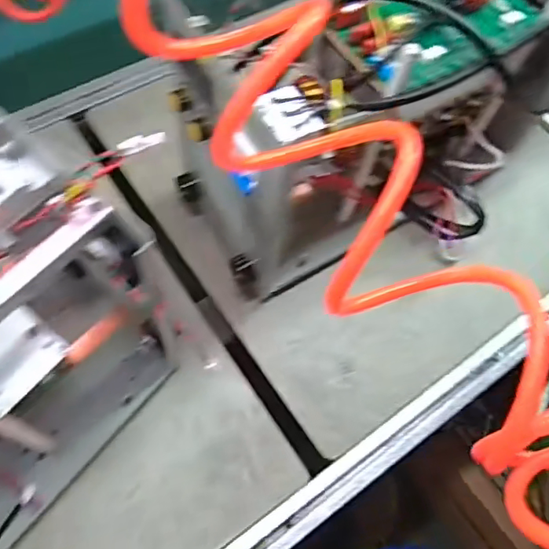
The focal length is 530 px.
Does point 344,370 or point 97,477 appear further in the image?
point 344,370

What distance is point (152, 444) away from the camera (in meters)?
0.589

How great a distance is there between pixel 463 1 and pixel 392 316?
0.369 metres

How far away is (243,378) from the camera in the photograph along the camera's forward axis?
637 mm

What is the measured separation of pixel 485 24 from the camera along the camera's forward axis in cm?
54.6

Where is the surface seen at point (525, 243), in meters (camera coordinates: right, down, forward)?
(0.340, -0.043, 0.725)

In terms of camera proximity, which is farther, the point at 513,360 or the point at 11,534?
the point at 513,360

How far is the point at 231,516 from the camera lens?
1.864 feet

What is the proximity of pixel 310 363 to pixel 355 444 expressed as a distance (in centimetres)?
10.5

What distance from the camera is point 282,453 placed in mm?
604

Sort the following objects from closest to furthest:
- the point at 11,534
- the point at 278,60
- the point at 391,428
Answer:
the point at 278,60 < the point at 11,534 < the point at 391,428

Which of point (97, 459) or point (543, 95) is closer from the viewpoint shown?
point (97, 459)

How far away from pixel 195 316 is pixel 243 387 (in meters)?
0.106

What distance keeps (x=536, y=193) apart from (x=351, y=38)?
1.252ft

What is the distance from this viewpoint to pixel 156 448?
1.928 ft

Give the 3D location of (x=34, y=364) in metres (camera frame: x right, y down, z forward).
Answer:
(-0.174, 0.065, 0.385)

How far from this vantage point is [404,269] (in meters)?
0.739

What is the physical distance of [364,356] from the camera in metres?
0.663

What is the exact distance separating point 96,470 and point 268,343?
0.773 feet

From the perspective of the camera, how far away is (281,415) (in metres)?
0.624

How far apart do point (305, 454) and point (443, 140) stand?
446mm

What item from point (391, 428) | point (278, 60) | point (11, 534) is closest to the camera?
point (278, 60)

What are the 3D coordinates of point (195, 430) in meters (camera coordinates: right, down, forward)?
(-0.089, 0.176, 0.602)
